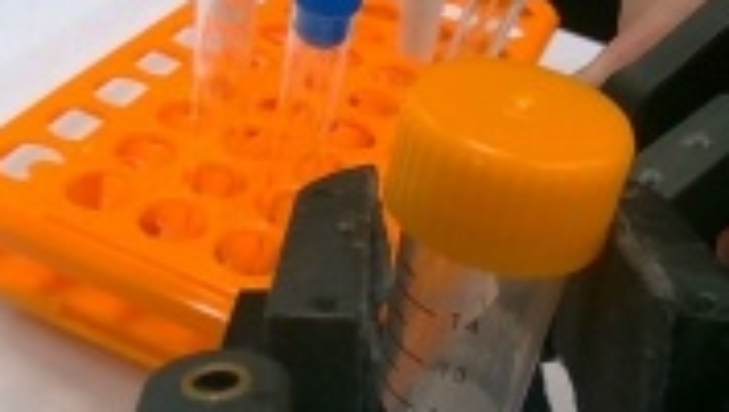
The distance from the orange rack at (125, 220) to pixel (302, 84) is 6.2 centimeters.
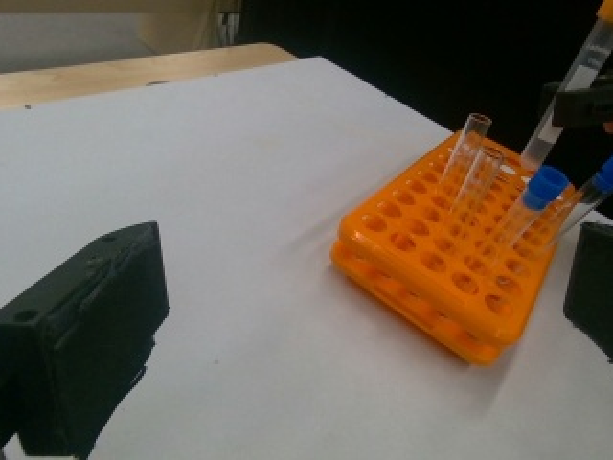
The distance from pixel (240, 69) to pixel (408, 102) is 76.5 centimeters.
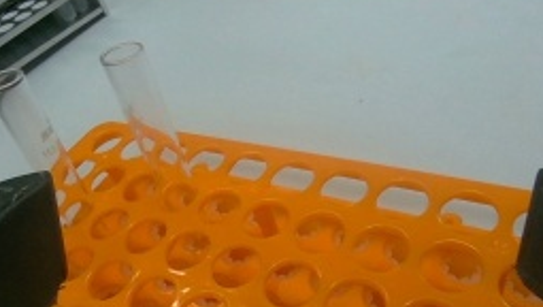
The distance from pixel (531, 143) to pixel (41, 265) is 23.2 centimeters.
